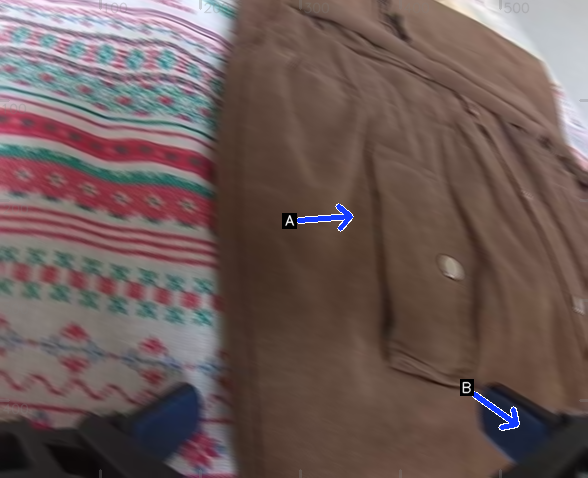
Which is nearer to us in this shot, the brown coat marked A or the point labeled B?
point labeled B

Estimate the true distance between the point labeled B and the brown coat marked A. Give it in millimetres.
132

